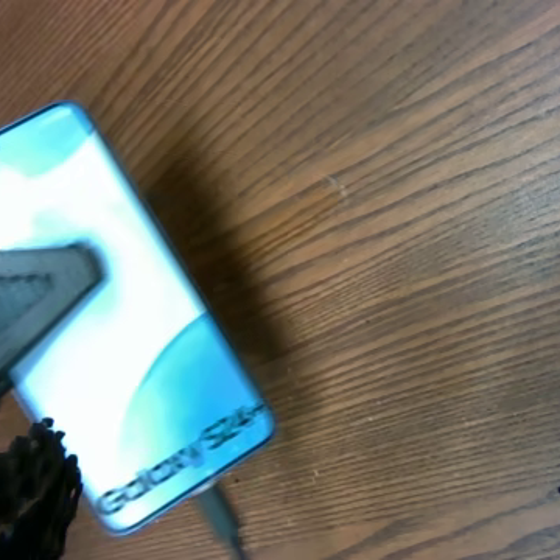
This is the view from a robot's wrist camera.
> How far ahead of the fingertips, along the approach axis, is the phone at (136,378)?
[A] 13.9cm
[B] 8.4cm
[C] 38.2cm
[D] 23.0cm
B
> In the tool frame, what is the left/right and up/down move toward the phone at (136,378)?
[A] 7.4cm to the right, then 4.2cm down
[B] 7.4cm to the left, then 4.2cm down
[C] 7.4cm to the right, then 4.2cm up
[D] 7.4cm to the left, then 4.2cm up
B
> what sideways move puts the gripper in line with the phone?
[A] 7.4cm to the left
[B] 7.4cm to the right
A
